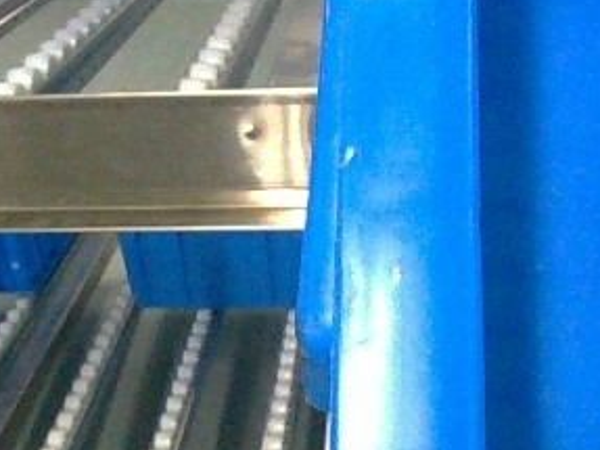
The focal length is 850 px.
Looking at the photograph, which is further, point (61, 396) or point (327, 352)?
point (61, 396)

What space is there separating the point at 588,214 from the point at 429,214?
0.597 ft

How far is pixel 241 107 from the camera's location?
566mm

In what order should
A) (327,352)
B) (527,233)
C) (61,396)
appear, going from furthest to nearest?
(61,396) > (527,233) > (327,352)

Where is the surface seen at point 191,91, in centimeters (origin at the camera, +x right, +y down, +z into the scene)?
(-7.1, -8.6, 57.3)

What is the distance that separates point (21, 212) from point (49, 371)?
62.3 centimetres

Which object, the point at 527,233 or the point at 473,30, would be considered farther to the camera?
the point at 527,233

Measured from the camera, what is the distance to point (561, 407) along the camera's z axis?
22.4 cm

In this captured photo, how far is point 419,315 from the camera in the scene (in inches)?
3.27

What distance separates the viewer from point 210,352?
3.810ft

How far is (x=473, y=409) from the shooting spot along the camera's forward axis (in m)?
0.079

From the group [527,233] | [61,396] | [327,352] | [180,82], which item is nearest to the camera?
[327,352]

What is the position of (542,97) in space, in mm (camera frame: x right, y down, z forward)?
(76, -40, 274)

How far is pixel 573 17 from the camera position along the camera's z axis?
0.284 metres

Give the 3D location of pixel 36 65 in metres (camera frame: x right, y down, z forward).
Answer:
(-0.211, -0.126, 0.702)

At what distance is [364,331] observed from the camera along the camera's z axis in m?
0.083

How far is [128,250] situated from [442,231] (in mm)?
1153

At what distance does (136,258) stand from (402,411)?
1.170m

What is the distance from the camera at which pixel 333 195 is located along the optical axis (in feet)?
0.300

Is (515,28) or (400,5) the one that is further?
(515,28)

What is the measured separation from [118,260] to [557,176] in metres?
1.173

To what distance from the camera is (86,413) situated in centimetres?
107.8

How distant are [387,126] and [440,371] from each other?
2.8 centimetres
